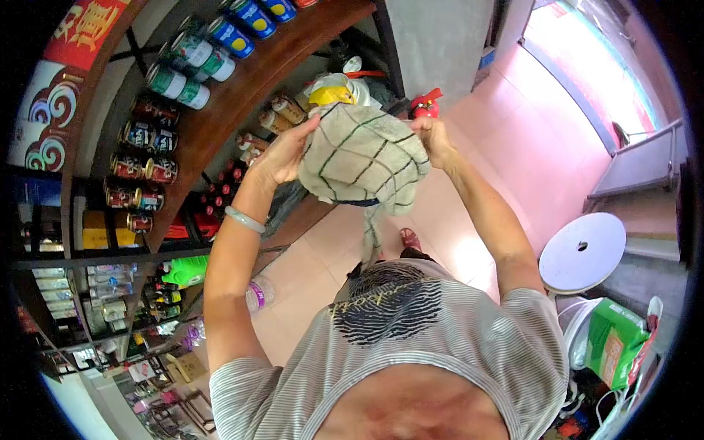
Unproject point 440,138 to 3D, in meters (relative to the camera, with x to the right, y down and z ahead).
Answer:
(0.142, -0.118, 0.323)

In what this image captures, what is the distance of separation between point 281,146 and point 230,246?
0.505 ft

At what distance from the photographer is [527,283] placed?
21.9cm

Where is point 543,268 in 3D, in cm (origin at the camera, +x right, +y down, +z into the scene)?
(112.3, 32.0, 92.3)

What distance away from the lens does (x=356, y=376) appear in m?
0.176

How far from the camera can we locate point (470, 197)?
0.334 m

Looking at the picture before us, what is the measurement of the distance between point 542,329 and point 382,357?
0.577ft

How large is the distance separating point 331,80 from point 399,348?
0.782 m

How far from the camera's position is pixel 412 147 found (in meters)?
0.329

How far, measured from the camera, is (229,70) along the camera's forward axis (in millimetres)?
414

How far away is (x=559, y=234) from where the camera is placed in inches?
39.31

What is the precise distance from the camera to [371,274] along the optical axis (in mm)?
440

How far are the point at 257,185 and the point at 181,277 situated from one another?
1.070 m

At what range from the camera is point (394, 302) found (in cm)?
28.1

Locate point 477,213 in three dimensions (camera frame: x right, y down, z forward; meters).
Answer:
(0.205, 0.000, 0.323)

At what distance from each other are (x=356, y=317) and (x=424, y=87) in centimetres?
93.2

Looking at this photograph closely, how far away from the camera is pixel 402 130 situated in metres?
0.328
